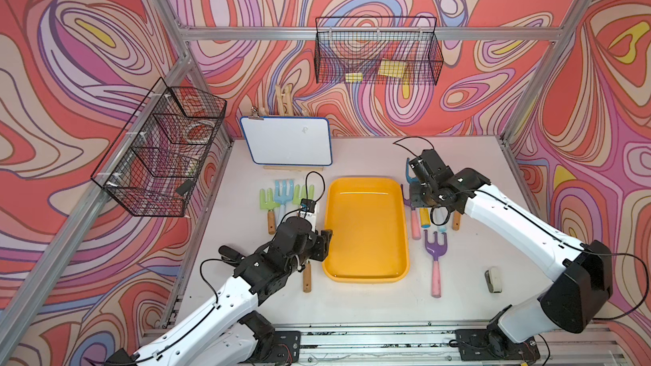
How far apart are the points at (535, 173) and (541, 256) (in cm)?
73.3
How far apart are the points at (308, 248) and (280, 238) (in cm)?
11.0
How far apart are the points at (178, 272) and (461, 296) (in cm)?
87.1
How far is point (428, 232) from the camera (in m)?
0.946
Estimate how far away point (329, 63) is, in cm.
102.0
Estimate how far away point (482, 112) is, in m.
1.175
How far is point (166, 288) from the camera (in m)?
0.868
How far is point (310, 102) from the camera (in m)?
1.137
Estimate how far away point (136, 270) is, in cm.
75.5
